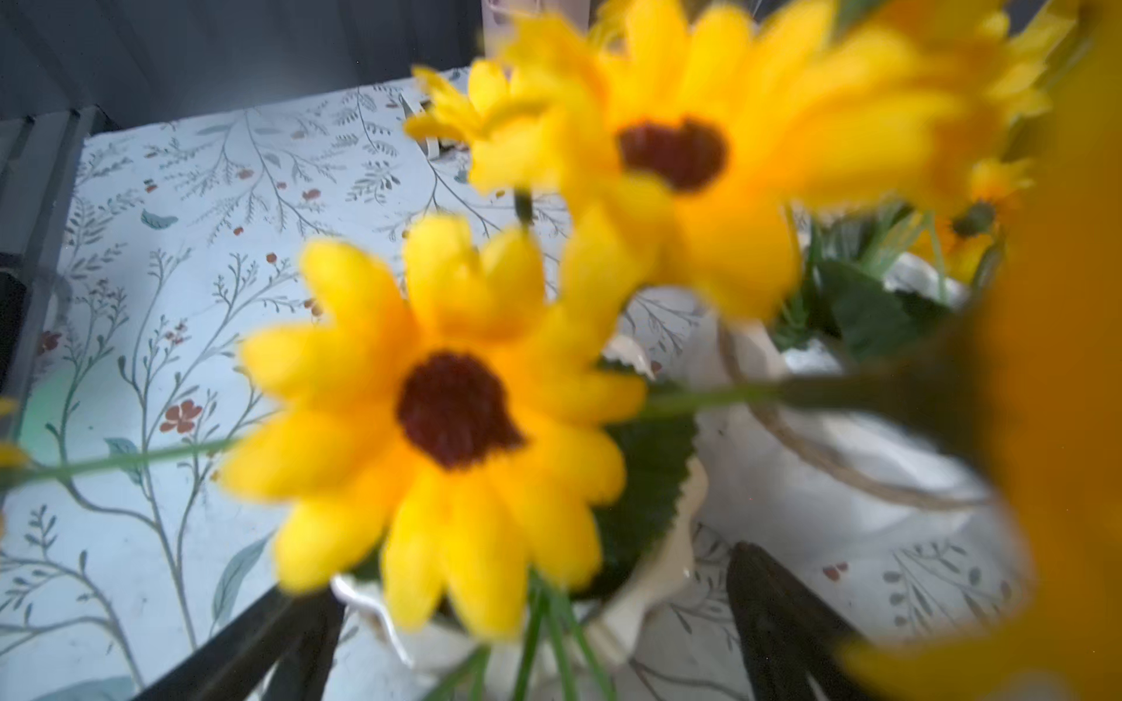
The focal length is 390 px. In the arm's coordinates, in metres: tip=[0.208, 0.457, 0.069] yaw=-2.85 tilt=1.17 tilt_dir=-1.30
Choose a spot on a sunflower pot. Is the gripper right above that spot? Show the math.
Sunflower pot: at (652, 597)
Going straight down, the gripper lands at: (537, 608)
Gap right in the picture ≈ 0.019 m
Gap up in the picture ≈ -0.010 m (as if seen from straight overhead; perspective puts the point's pixel above the landing spot)
Picture right, in the arm's axes = (cos(yaw), sin(yaw)) = (cos(-2.85), sin(-2.85)) = (-0.958, -0.287)
Picture up, in the arm's axes = (-sin(yaw), cos(yaw)) = (0.287, -0.958)
Move = gap right × picture right + gap up × picture up = 0.019 × (-0.958, -0.287) + (-0.010) × (0.287, -0.958) = (-0.021, 0.004) m
Goal = tip + move = (0.208, 0.457) + (-0.021, 0.004) = (0.187, 0.461) m
Length of the move = √((-0.021)² + 0.004²) = 0.021 m
Lined up (within 0.02 m)? 0.021 ≥ 0.02, so no
